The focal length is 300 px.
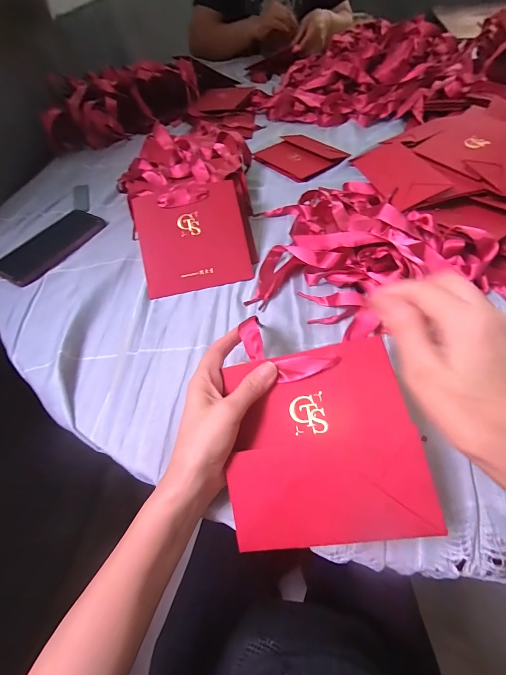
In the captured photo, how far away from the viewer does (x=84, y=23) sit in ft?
2.569

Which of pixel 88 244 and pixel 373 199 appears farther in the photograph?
pixel 88 244

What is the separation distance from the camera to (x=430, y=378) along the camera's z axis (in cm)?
17.0

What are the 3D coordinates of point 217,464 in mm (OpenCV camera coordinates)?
(-26, 93, 221)

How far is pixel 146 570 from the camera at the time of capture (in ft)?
0.725

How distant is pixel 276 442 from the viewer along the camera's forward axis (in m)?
0.237

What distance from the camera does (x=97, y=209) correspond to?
1.728 feet

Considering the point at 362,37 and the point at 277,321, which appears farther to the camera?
the point at 362,37

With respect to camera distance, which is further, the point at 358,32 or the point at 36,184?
the point at 358,32

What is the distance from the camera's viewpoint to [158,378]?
0.326 meters

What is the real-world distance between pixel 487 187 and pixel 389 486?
38.9 centimetres

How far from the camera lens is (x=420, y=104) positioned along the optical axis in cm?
60.8

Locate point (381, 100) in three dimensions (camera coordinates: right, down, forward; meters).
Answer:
(0.270, -0.500, 0.639)

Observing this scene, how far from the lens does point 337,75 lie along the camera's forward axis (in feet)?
2.203

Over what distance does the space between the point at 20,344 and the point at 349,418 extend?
39.2cm

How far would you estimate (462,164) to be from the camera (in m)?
0.382

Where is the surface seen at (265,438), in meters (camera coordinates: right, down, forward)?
(0.010, 0.080, 0.239)

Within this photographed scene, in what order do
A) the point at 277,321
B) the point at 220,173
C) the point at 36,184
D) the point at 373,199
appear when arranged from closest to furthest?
the point at 277,321
the point at 373,199
the point at 220,173
the point at 36,184

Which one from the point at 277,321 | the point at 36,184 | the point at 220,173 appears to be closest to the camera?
the point at 277,321

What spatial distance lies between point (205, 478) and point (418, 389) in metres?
0.154

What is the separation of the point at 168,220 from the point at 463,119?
0.463 meters

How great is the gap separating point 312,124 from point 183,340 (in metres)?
0.598

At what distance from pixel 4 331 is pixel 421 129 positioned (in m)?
0.648
